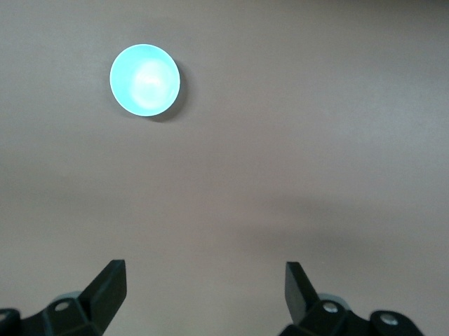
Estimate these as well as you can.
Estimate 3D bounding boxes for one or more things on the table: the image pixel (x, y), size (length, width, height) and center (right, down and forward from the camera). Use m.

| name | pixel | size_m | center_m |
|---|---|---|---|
| light blue bowl | [144, 80] | [0.118, 0.116, 0.034] | [-0.139, -0.155, 0.490] |

